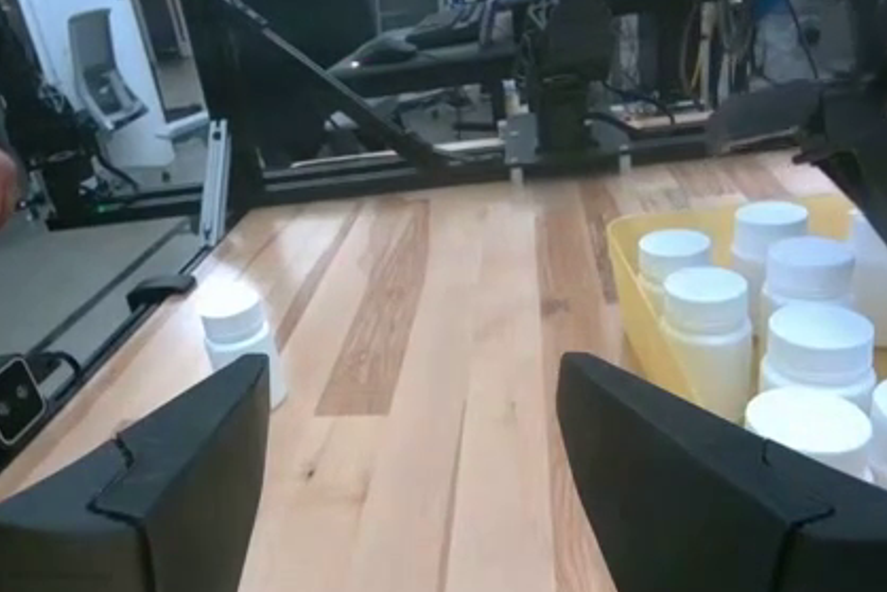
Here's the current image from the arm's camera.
Tell me the gap between the fingertips and the pill bottle seen at [703, 321]. I need it in meters. Number only. Answer: 0.250
Would the gripper still be short of the cap seen at [675, 249] after advancing 0.4 meters in the direction it points? (yes/no) Answer: No.
Which side would I find the cap seen at [675, 249] on relative to my fingers, left or right? Answer: right
